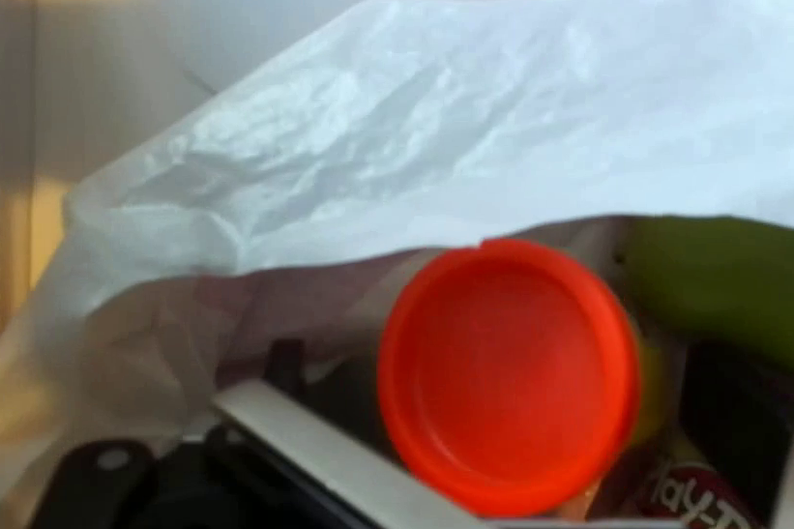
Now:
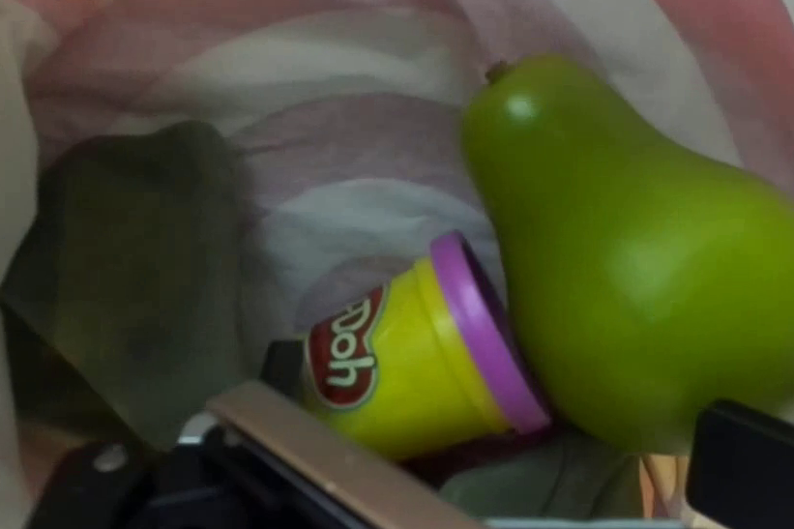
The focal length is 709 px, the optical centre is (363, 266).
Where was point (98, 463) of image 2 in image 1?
on the gripper
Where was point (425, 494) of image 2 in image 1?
on the gripper
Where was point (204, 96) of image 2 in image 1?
[369, 327]
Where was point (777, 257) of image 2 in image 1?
out of view
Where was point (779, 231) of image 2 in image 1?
out of view
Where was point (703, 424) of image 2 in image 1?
on the gripper
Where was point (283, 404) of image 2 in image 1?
on the gripper
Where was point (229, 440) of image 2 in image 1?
on the gripper
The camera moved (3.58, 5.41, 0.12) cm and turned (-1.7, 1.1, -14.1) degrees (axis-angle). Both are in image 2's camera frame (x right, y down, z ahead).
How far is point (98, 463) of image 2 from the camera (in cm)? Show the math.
Match in image 1: it moves with the camera, so can't triangulate
Depth by eye: about 10.0 cm
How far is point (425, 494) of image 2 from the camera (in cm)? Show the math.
Match in image 1: it moves with the camera, so can't triangulate
Depth by eye: about 9.0 cm
